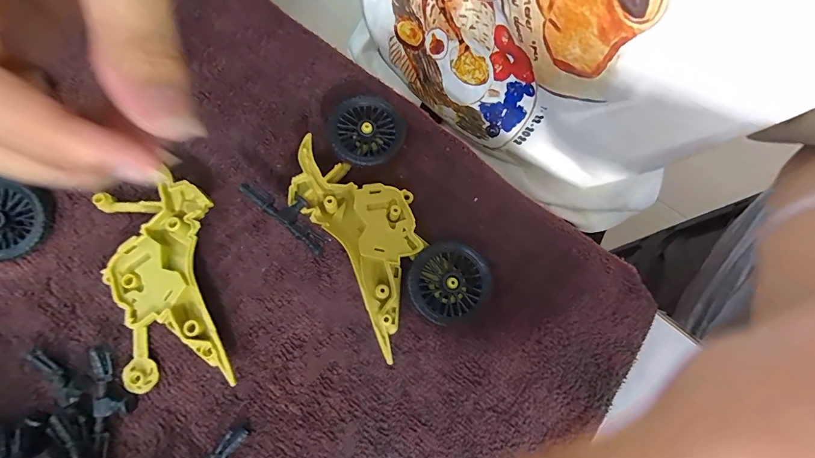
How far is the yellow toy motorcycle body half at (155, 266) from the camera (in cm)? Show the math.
Edges: (109, 193), (136, 394)
Actual size ≈ 9.0 cm
Size in the image = √((136 - 109)² + (394 - 193)²) = 203 px
Focal length ≈ 360 px
Distance = focal length · actual size / size in the image = 360 · 9.0 / 203 = 16.0 cm
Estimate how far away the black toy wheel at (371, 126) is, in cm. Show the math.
Edges: (327, 130), (406, 130)
Actual size ≈ 4.0 cm
Size in the image = 406 - 327 = 79 px
Distance = focal length · actual size / size in the image = 360 · 4.0 / 79 = 18.2 cm
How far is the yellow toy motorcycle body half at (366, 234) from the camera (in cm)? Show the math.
Edges: (307, 134), (391, 363)
Actual size ≈ 11.6 cm
Size in the image = √((391 - 307)² + (363 - 134)²) = 244 px
Distance = focal length · actual size / size in the image = 360 · 11.6 / 244 = 17.1 cm
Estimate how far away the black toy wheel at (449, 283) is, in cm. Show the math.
Edges: (406, 283), (492, 283)
Actual size ≈ 4.0 cm
Size in the image = 492 - 406 = 86 px
Distance = focal length · actual size / size in the image = 360 · 4.0 / 86 = 16.7 cm
